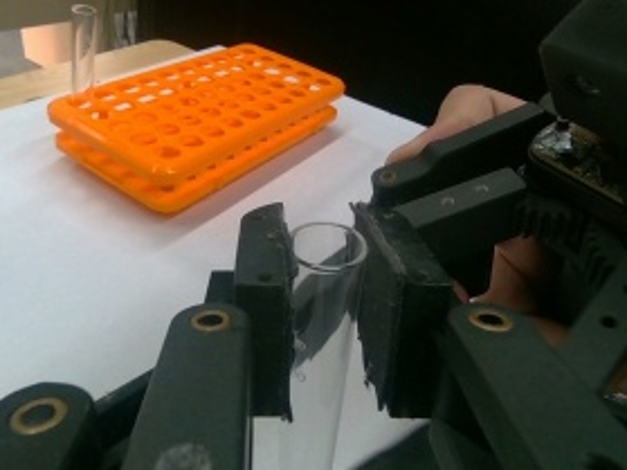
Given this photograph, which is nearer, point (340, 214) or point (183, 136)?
point (183, 136)

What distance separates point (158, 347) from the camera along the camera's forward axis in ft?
0.829

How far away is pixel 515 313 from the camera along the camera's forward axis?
7.8cm

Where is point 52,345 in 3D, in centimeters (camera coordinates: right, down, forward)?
(-13.4, 5.7, 23.9)

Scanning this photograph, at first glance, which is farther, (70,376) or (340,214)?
(340,214)

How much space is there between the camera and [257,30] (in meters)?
1.330

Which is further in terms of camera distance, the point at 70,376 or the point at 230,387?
the point at 70,376

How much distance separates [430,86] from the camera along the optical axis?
42.31 inches

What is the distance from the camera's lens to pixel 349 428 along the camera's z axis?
24.0cm

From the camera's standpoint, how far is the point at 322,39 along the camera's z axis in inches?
47.69

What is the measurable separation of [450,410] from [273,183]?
13.11 inches

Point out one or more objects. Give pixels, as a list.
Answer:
- clear glass test tube [317,340]

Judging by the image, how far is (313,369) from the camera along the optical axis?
4.10 inches

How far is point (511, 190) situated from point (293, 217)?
0.240 metres

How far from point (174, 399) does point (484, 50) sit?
3.458 feet

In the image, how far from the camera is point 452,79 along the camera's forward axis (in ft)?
3.407

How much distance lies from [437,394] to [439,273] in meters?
0.020

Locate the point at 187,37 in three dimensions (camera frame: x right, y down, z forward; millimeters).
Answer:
(-378, -593, 1436)
